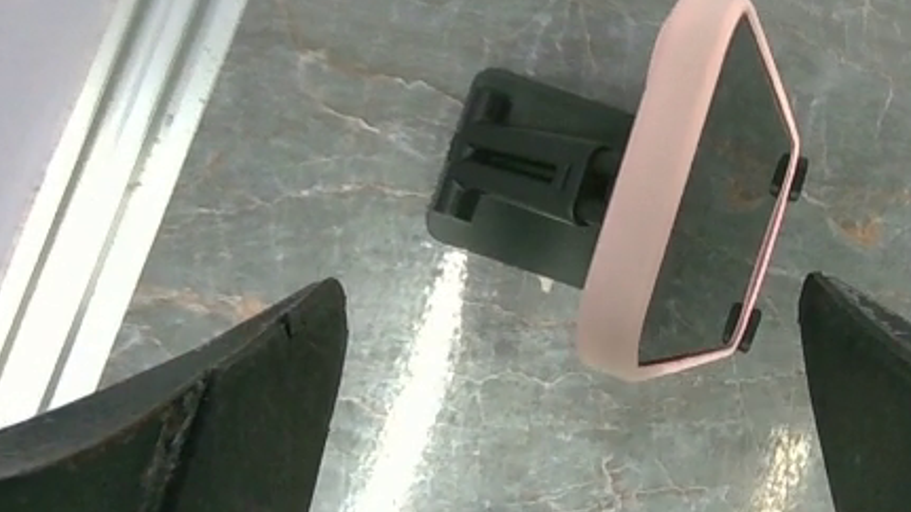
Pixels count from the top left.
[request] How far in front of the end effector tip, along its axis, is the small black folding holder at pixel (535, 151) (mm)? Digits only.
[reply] 102
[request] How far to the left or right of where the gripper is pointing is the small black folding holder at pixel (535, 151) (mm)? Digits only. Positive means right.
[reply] -13
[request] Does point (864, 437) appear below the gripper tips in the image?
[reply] yes
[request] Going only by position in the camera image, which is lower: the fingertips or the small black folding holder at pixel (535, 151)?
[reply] the fingertips
